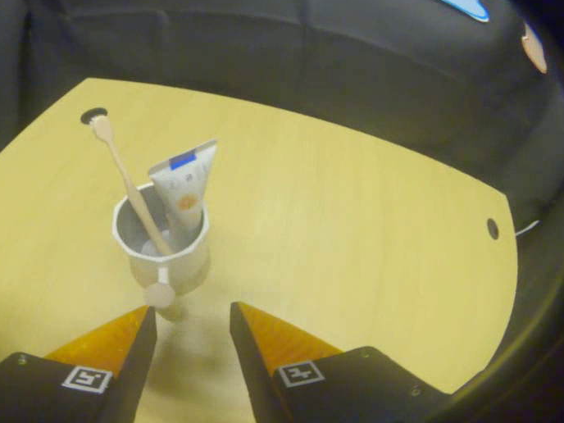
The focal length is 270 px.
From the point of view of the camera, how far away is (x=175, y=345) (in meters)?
0.225

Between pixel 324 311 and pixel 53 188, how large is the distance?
15.91 inches

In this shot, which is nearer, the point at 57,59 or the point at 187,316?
the point at 187,316

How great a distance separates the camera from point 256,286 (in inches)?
11.30

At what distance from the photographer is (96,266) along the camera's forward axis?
237 millimetres

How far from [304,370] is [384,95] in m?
0.520

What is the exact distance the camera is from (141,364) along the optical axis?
94 mm

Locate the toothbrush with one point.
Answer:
(127,179)

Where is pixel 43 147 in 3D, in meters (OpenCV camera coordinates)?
(-0.383, -0.118, 0.288)

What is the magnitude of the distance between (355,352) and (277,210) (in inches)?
10.64

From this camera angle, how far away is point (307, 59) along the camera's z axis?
421 millimetres

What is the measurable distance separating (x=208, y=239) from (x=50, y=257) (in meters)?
0.200

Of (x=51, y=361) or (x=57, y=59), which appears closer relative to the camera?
(x=51, y=361)

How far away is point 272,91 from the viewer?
49.4 cm

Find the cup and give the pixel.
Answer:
[166, 250]

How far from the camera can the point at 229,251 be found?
30.1cm

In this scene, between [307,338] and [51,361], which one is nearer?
[51,361]

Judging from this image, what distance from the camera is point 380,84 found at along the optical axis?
42.9cm

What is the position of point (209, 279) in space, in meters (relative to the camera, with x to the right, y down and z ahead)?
(-0.075, 0.087, 0.276)

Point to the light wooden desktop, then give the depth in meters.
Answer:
[361,213], 0.382 meters
